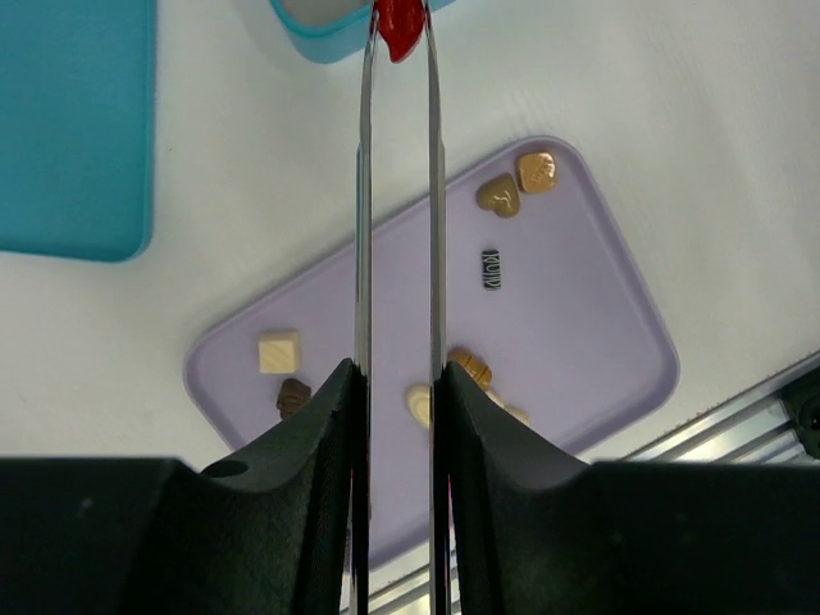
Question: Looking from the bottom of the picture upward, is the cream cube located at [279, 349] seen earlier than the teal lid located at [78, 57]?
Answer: yes

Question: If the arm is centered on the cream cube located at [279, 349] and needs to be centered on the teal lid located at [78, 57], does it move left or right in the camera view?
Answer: left

